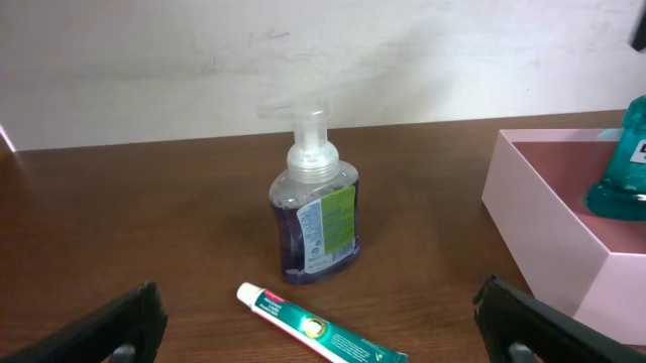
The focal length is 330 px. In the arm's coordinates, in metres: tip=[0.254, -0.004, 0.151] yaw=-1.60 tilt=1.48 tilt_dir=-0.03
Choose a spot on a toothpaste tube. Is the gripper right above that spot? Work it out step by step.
Toothpaste tube: pixel (281, 313)
Spot straight below the gripper: below the image
Offset right in the image ≈ -0.041 m
Offset up in the image ≈ 0.106 m
Image right, in the arm's axes = (cos(yaw), sin(yaw)) = (cos(-1.60), sin(-1.60)) = (-0.029, -1.000)
Image up, in the arm's axes = (-sin(yaw), cos(yaw)) = (1.000, -0.029)
Move = offset right × image right + offset up × image up = -0.041 × (-0.029, -1.000) + 0.106 × (1.000, -0.029) = (0.107, 0.038) m
Goal = tip + move = (0.254, -0.004) + (0.107, 0.038) = (0.361, 0.034) m
Length of the move = √(0.107² + 0.038²) = 0.114 m
Lined up (within 0.02 m)? 0.114 ≥ 0.02, so no
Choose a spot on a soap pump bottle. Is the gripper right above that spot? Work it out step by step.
Soap pump bottle: pixel (315, 188)
Spot straight below the gripper: below the image
Offset right in the image ≈ -0.009 m
Offset up in the image ≈ 0.152 m
Image right, in the arm's axes = (cos(yaw), sin(yaw)) = (cos(-1.60), sin(-1.60)) = (-0.029, -1.000)
Image up, in the arm's axes = (-sin(yaw), cos(yaw)) = (1.000, -0.029)
Move = offset right × image right + offset up × image up = -0.009 × (-0.029, -1.000) + 0.152 × (1.000, -0.029) = (0.152, 0.005) m
Goal = tip + move = (0.254, -0.004) + (0.152, 0.005) = (0.406, 0.001) m
Length of the move = √(0.152² + 0.005²) = 0.152 m
Lined up (within 0.02 m)? 0.152 ≥ 0.02, so no
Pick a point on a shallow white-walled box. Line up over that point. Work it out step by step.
Shallow white-walled box: pixel (577, 250)
Spot straight below the gripper: below the image
Offset right in the image ≈ 0.168 m
Offset up in the image ≈ 0.099 m
Image right, in the arm's axes = (cos(yaw), sin(yaw)) = (cos(-1.60), sin(-1.60)) = (-0.029, -1.000)
Image up, in the arm's axes = (-sin(yaw), cos(yaw)) = (1.000, -0.029)
Move = offset right × image right + offset up × image up = 0.168 × (-0.029, -1.000) + 0.099 × (1.000, -0.029) = (0.094, -0.171) m
Goal = tip + move = (0.254, -0.004) + (0.094, -0.171) = (0.348, -0.175) m
Length of the move = √(0.094² + (-0.171)²) = 0.195 m
Lined up already (within 0.02 m)? 0.195 ≥ 0.02, so no
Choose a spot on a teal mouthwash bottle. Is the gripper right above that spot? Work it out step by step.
Teal mouthwash bottle: pixel (616, 201)
Spot straight below the gripper: below the image
Offset right in the image ≈ 0.287 m
Offset up in the image ≈ 0.203 m
Image right, in the arm's axes = (cos(yaw), sin(yaw)) = (cos(-1.60), sin(-1.60)) = (-0.029, -1.000)
Image up, in the arm's axes = (-sin(yaw), cos(yaw)) = (1.000, -0.029)
Move = offset right × image right + offset up × image up = 0.287 × (-0.029, -1.000) + 0.203 × (1.000, -0.029) = (0.195, -0.293) m
Goal = tip + move = (0.254, -0.004) + (0.195, -0.293) = (0.449, -0.297) m
Length of the move = √(0.195² + (-0.293)²) = 0.352 m
Lined up (within 0.02 m)? 0.352 ≥ 0.02, so no
